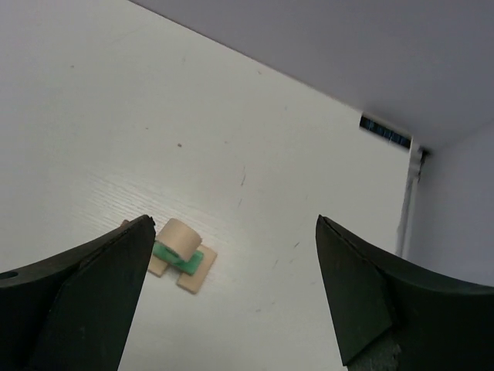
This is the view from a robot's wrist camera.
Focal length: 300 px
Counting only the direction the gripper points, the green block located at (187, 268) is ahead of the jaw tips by 8.5 centimeters.
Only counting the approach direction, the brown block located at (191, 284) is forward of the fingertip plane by 7.1 centimeters.
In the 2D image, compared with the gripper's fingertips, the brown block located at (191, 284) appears lower.
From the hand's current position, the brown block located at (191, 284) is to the left.
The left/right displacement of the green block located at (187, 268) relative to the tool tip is 7.0 centimeters to the left.
